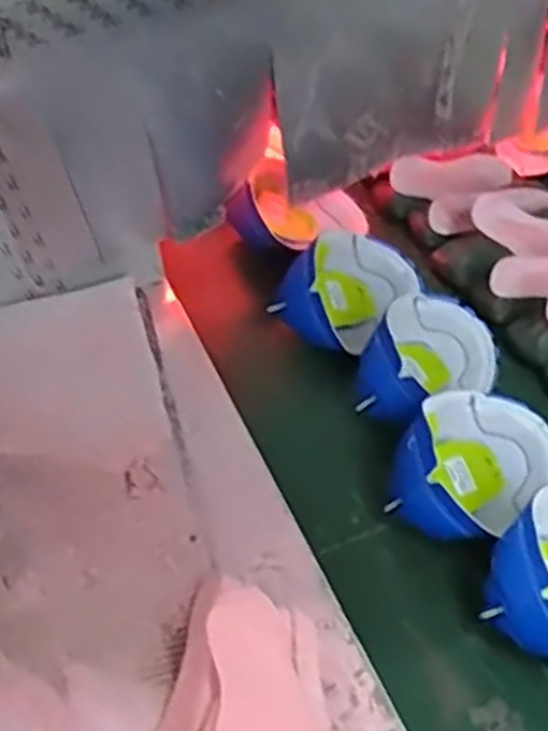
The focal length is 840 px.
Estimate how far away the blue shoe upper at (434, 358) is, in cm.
83.5
